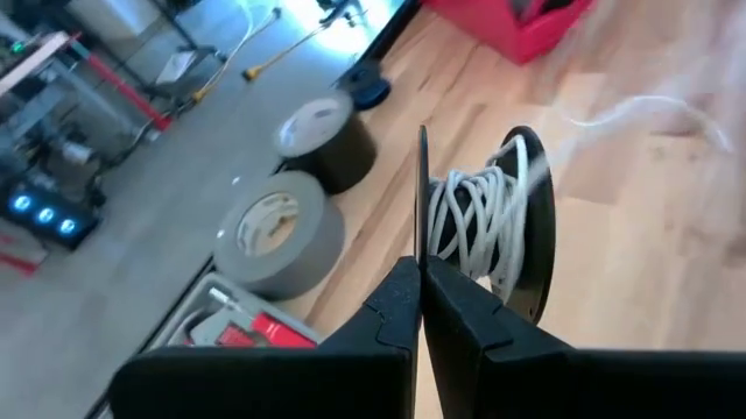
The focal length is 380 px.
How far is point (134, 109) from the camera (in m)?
2.90
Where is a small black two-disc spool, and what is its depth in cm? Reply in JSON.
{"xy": [527, 303], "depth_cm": 12.4}
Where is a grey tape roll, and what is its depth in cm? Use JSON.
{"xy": [254, 243], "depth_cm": 42.9}
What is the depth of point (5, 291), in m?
2.35
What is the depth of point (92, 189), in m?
2.59
